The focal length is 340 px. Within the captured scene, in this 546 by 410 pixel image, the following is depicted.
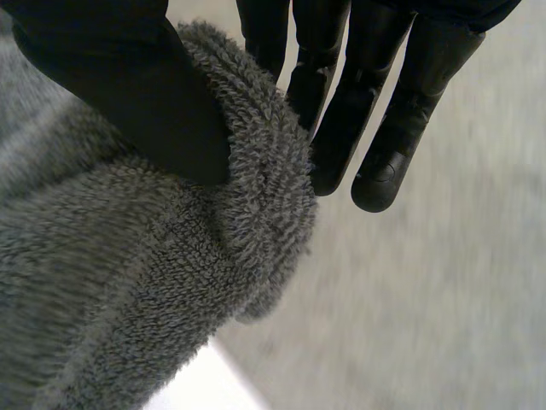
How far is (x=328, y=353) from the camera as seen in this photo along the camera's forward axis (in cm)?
55.4

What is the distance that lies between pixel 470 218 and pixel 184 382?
1.606 ft

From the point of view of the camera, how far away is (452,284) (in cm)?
51.8

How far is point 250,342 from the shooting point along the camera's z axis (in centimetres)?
59.4

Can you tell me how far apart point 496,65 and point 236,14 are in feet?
1.671

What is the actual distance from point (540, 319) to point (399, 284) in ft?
0.634

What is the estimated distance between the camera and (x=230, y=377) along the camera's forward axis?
55.3cm

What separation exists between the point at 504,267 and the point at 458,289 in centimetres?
7.4

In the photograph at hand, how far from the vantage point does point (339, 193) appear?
59.1 centimetres

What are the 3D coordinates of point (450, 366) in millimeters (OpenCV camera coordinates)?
(272, 248, 501)

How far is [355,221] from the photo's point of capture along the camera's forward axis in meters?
0.576

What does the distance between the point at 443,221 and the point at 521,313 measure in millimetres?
167

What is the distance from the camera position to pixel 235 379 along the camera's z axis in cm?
55.7

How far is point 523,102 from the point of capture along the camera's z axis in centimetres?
52.7

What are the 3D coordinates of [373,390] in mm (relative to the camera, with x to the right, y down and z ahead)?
(163, 297, 526)

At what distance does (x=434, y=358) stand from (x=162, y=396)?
0.396m

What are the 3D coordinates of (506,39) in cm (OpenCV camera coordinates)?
(38.9, -26.7, 54.7)

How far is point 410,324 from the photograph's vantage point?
526mm
